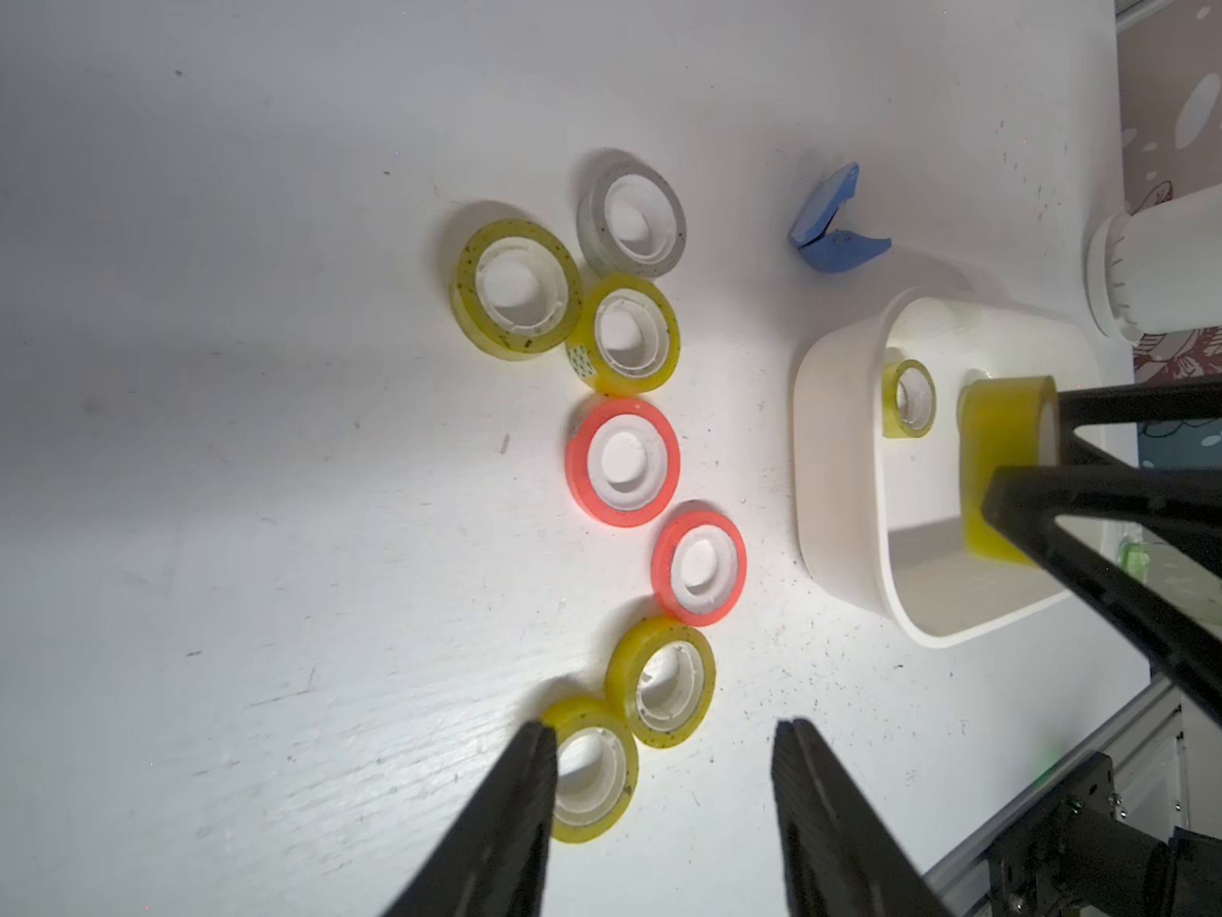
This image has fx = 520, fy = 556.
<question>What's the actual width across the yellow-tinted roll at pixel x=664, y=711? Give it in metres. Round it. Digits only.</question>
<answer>0.05</answer>
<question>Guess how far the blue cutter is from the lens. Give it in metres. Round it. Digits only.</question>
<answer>0.28</answer>
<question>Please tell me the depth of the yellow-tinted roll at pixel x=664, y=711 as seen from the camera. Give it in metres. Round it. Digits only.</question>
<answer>0.23</answer>
